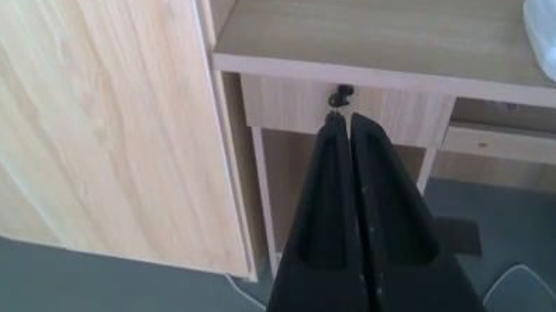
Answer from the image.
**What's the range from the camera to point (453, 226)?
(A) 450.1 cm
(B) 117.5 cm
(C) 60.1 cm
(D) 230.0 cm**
B

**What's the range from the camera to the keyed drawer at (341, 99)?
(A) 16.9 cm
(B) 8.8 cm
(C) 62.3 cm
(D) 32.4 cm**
C

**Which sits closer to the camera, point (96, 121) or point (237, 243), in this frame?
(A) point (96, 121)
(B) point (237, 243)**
A

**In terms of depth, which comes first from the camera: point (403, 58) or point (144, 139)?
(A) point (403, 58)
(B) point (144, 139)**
A

